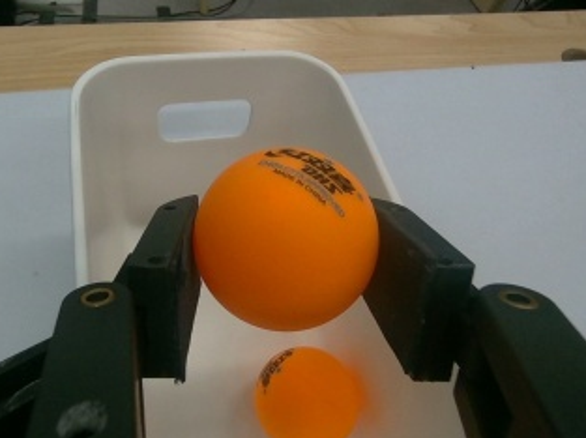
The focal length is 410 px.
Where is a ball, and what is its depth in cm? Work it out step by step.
Pixel: (307, 390)
Edges: (255, 397), (362, 397)
Apparent size = 362 - 255 = 107 px
True size ≈ 4.2 cm
Depth = focal length · true size / apparent size = 410 · 4.2 / 107 = 16.1 cm
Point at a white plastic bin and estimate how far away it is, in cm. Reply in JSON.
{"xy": [184, 100], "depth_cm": 16.9}
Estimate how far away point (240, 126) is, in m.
0.275
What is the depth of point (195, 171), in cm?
20.2
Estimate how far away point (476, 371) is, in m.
0.070
